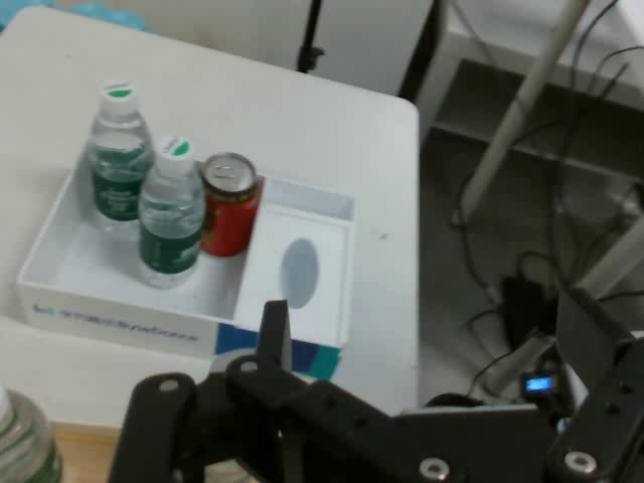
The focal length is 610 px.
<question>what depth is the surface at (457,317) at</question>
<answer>Approx. 1680 mm.</answer>
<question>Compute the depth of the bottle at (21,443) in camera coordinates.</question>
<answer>Approx. 399 mm.</answer>
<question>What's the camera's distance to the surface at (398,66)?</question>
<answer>Approx. 1375 mm.</answer>
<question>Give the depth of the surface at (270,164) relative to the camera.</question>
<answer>Approx. 798 mm.</answer>
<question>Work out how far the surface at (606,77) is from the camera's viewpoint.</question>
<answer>Approx. 1336 mm.</answer>
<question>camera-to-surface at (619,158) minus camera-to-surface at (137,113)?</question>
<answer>Approx. 1490 mm.</answer>
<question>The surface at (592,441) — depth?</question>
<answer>Approx. 99 mm.</answer>
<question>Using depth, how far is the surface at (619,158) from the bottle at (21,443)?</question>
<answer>Approx. 2081 mm.</answer>
